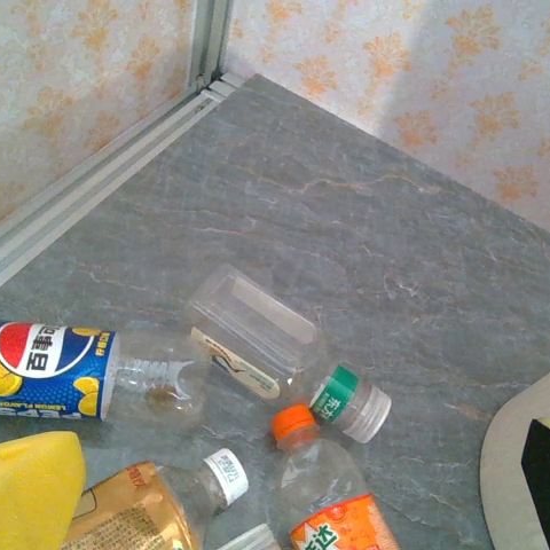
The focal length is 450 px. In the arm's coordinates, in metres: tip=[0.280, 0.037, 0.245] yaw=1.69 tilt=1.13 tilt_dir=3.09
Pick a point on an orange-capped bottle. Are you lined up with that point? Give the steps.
Orange-capped bottle: at (324, 493)
Going straight down, the gripper lands at: (194, 543)
Offset right in the picture ≈ 0.076 m
Offset up in the picture ≈ 0.031 m
Picture right, in the arm's axes = (cos(yaw), sin(yaw)) = (cos(1.69), sin(1.69)) = (-0.119, 0.993)
Picture up, in the arm's axes = (-sin(yaw), cos(yaw)) = (-0.993, -0.119)
Move = offset right · picture right + offset up · picture up = 0.076 · (-0.119, 0.993) + 0.031 · (-0.993, -0.119) = (-0.040, 0.072) m
Goal = tip + move = (0.280, 0.037) + (-0.040, 0.072) = (0.240, 0.109) m
Distance to move = √((-0.040)² + 0.072²) = 0.082 m
Lined up (within 0.02 m)? 0.082 ≥ 0.02, so no
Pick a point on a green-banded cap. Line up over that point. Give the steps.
Green-banded cap: at (336, 394)
Going straight down, the gripper lands at: (194, 543)
Offset right in the picture ≈ 0.088 m
Offset up in the picture ≈ 0.095 m
Picture right, in the arm's axes = (cos(yaw), sin(yaw)) = (cos(1.69), sin(1.69)) = (-0.119, 0.993)
Picture up, in the arm's axes = (-sin(yaw), cos(yaw)) = (-0.993, -0.119)
Move = offset right · picture right + offset up · picture up = 0.088 · (-0.119, 0.993) + 0.095 · (-0.993, -0.119) = (-0.105, 0.076) m
Goal = tip + move = (0.280, 0.037) + (-0.105, 0.076) = (0.175, 0.113) m
Distance to move = √((-0.105)² + 0.076²) = 0.130 m
Lined up already (within 0.02 m)? 0.130 ≥ 0.02, so no
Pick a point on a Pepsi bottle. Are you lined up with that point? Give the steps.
Pepsi bottle: at (44, 367)
Going straight down, the gripper lands at: (194, 543)
Offset right in the picture ≈ -0.098 m
Offset up in the picture ≈ 0.085 m
Picture right, in the arm's axes = (cos(yaw), sin(yaw)) = (cos(1.69), sin(1.69)) = (-0.119, 0.993)
Picture up, in the arm's axes = (-sin(yaw), cos(yaw)) = (-0.993, -0.119)
Move = offset right · picture right + offset up · picture up = -0.098 · (-0.119, 0.993) + 0.085 · (-0.993, -0.119) = (-0.073, -0.107) m
Goal = tip + move = (0.280, 0.037) + (-0.073, -0.107) = (0.207, -0.070) m
Distance to move = √((-0.073)² + (-0.107)²) = 0.130 m
Lined up (within 0.02 m)? 0.130 ≥ 0.02, so no
